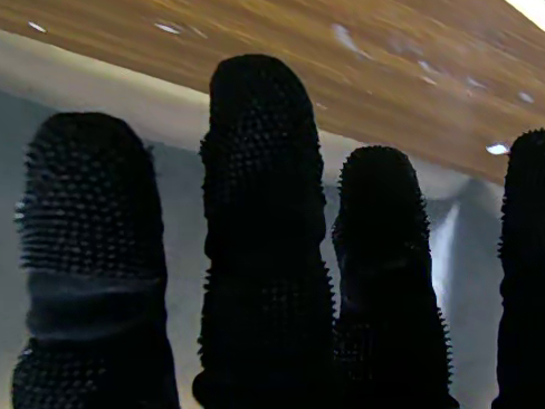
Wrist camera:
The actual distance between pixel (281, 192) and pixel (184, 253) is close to 300 mm.
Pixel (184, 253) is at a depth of 385 mm.
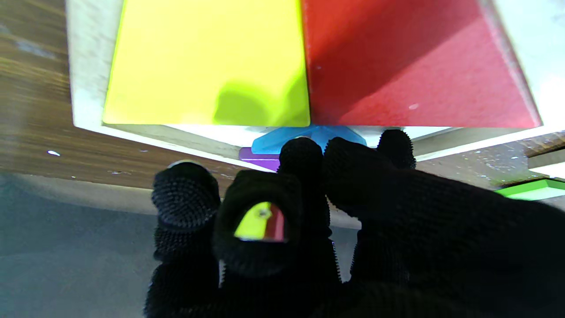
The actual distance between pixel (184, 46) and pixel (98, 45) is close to 25 mm.
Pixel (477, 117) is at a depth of 92 mm.
